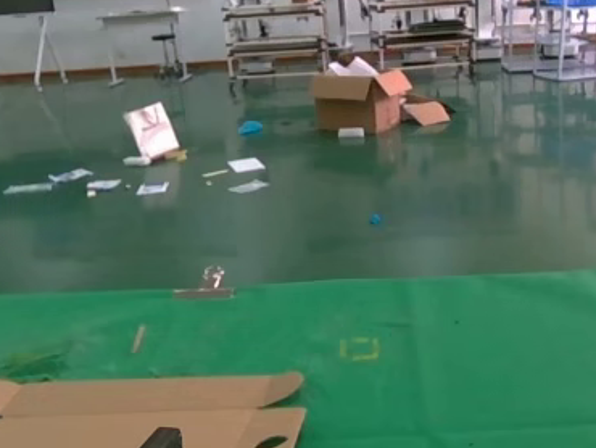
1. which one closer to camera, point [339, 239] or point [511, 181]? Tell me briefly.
Closer: point [339, 239]
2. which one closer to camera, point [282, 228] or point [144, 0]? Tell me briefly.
Closer: point [282, 228]
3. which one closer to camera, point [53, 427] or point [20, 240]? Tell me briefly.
Closer: point [53, 427]
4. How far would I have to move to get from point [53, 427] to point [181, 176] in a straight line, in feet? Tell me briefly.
roughly 11.7 feet
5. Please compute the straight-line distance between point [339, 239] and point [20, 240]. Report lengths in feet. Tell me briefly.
5.2 feet
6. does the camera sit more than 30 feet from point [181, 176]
No
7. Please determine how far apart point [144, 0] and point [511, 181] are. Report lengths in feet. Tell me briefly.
~15.4 feet
